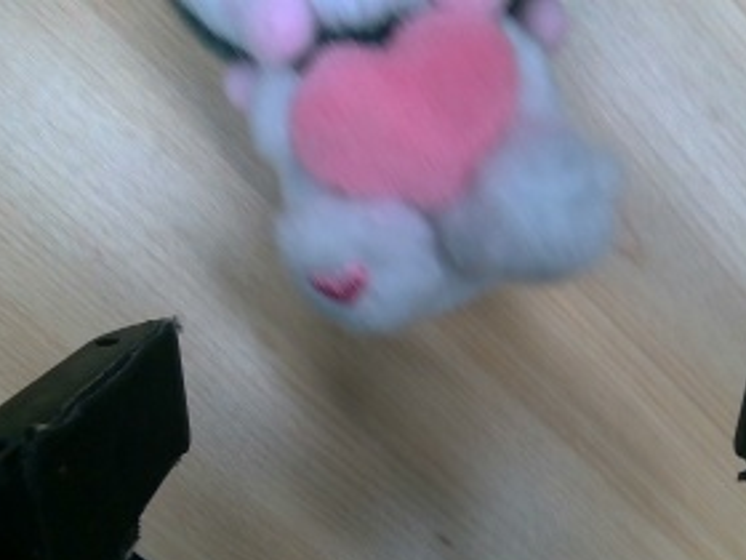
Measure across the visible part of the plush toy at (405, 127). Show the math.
Physical size ≈ 4.1 cm
Edges: (277, 173), (551, 76)
Size in the image = √((551 - 277)² + (173 - 76)²) = 291 px
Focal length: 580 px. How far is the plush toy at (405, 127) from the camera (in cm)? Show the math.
Depth = focal length · physical size / size in the image = 580 · 4.1 / 291 = 8.2 cm
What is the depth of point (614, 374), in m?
0.134
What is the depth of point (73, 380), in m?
0.071
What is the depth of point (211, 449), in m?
0.137
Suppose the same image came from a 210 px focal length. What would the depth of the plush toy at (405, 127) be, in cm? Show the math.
Depth = focal length · physical size / size in the image = 210 · 4.1 / 291 = 3.0 cm
